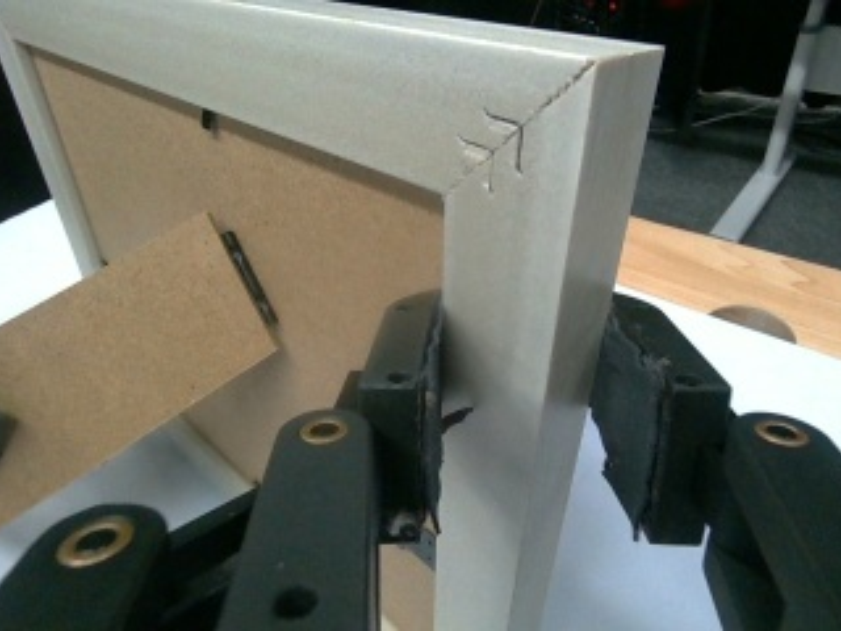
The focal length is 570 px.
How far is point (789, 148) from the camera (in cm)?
159.6
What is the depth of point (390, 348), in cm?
8.1
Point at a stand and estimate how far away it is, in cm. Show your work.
Position in the image: (74, 382)
Opposite edges: (17, 320), (102, 462)
Span in pixels = sqrt((102 - 17)^2 + (462 - 320)^2) = 165 px
Real span: about 5.1 cm
Distance = focal length * real span / span in pixels = 570 * 5.1 / 165 = 17.6 cm
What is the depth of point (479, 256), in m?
0.085
